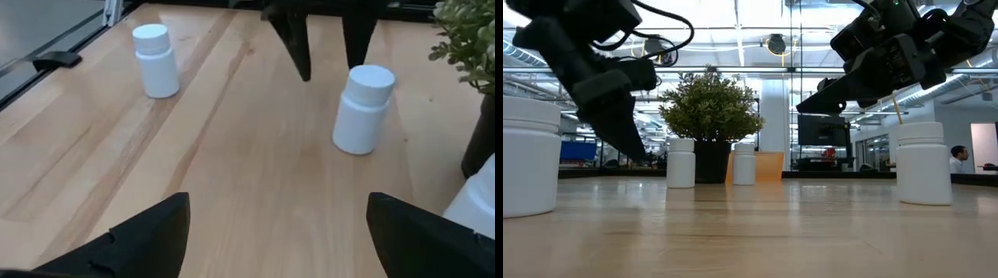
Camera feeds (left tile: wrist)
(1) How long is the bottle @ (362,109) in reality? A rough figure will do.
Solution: 3in
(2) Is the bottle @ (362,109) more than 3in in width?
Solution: nope
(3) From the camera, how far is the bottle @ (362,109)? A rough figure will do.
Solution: 10in
